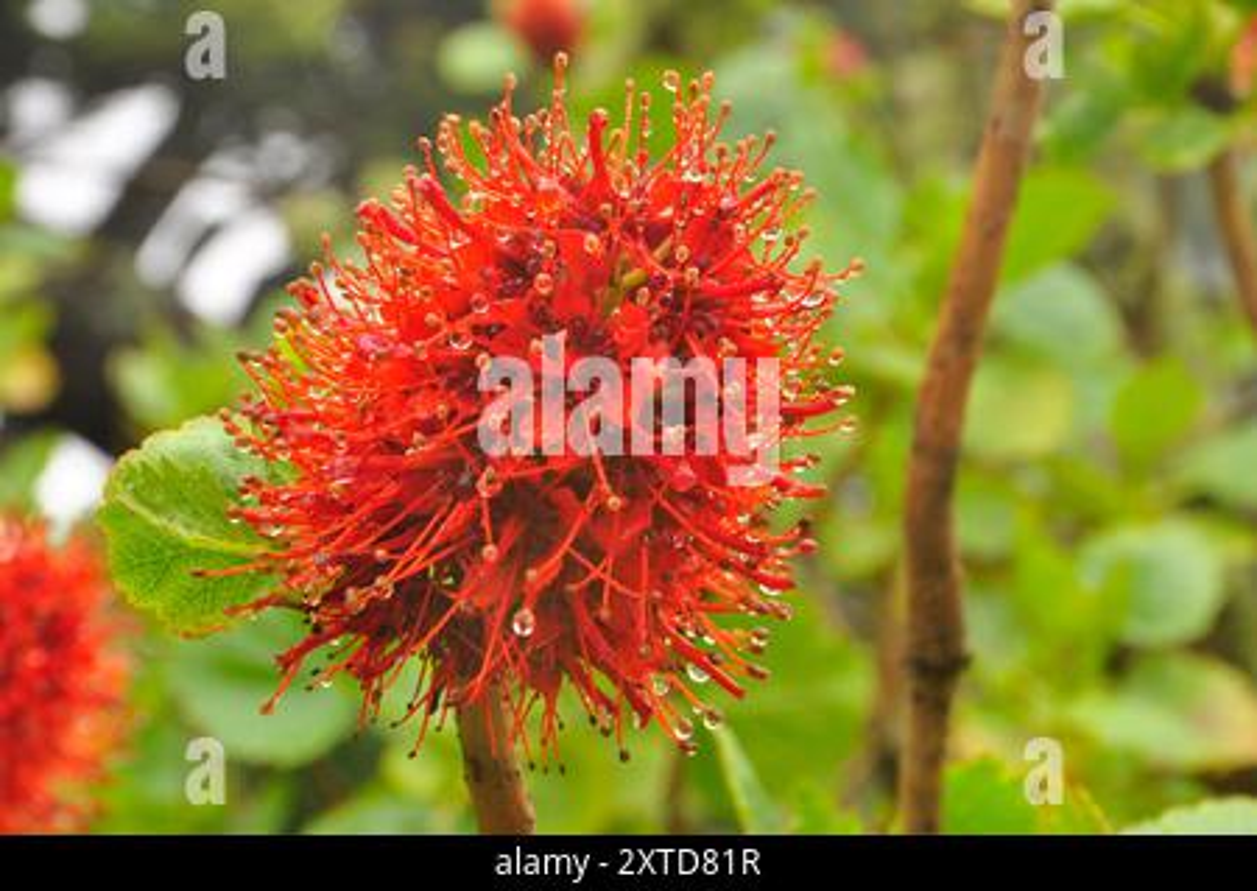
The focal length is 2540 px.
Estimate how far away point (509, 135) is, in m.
0.34
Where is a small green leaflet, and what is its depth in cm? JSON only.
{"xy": [182, 526], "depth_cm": 33.3}
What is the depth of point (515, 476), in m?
0.33
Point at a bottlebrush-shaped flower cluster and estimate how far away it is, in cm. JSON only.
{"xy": [565, 518], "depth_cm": 33.0}
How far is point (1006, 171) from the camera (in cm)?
36.8
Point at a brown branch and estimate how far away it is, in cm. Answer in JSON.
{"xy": [493, 769], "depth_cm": 33.5}
